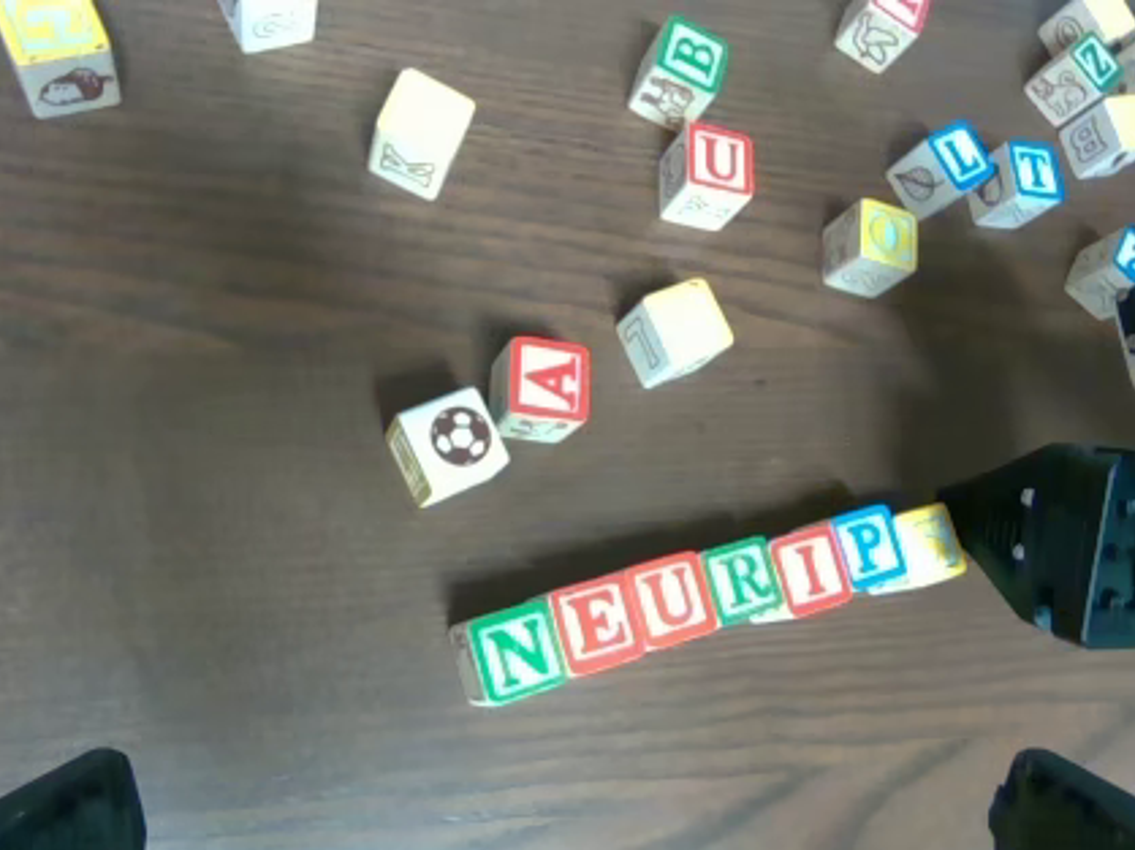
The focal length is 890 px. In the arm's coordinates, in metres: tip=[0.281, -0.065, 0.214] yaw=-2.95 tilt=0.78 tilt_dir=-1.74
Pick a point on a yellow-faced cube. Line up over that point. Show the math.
Yellow-faced cube: pixel (870, 234)
Where the gripper would land: (336, 746)
Offset right in the image ≈ 0.208 m
Offset up in the image ≈ 0.216 m
Image right, in the arm's axes = (cos(yaw), sin(yaw)) = (cos(-2.95), sin(-2.95)) = (-0.982, -0.190)
Image up, in the arm's axes = (-sin(yaw), cos(yaw)) = (0.190, -0.982)
Move = offset right × image right + offset up × image up = 0.208 × (-0.982, -0.190) + 0.216 × (0.190, -0.982) = (-0.163, -0.252) m
Target = tip + move = (0.281, -0.065) + (-0.163, -0.252) = (0.118, -0.317) m
Distance to move = √((-0.163)² + (-0.252)²) = 0.300 m
Already lined up (within 0.02 m)? 0.300 ≥ 0.02, so no
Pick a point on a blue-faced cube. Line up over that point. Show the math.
Blue-faced cube: pixel (1022, 194)
Where the gripper would land: (336, 746)
Offset right in the image ≈ 0.301 m
Offset up in the image ≈ 0.258 m
Image right, in the arm's axes = (cos(yaw), sin(yaw)) = (cos(-2.95), sin(-2.95)) = (-0.982, -0.190)
Image up, in the arm's axes = (-sin(yaw), cos(yaw)) = (0.190, -0.982)
Move = offset right × image right + offset up × image up = 0.301 × (-0.982, -0.190) + 0.258 × (0.190, -0.982) = (-0.247, -0.311) m
Target = tip + move = (0.281, -0.065) + (-0.247, -0.311) = (0.034, -0.376) m
Distance to move = √((-0.247)² + (-0.311)²) = 0.397 m
Already lined up (within 0.02 m)? 0.397 ≥ 0.02, so no
